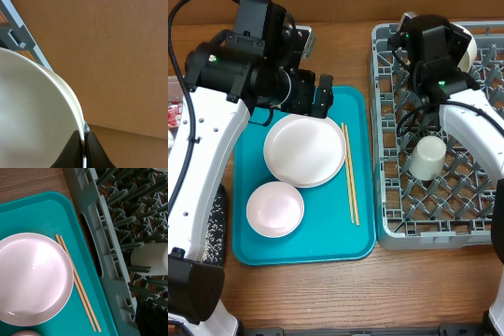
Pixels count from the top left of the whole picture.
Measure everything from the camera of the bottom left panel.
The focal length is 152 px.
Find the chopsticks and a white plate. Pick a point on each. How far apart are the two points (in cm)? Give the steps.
Chopsticks: pixel (75, 280), depth ≈ 34.2 cm
White plate: pixel (26, 278), depth ≈ 31.9 cm
Offset across the image ≈ 10.4 cm
Depth offset = 34.2 - 31.9 = 2.3 cm
Straight-line distance = √(offset across the image² + depth offset²) = √(10.4² + 2.3²) = 10.7 cm
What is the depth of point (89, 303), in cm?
34.7
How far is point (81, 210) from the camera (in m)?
0.332
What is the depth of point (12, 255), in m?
0.314
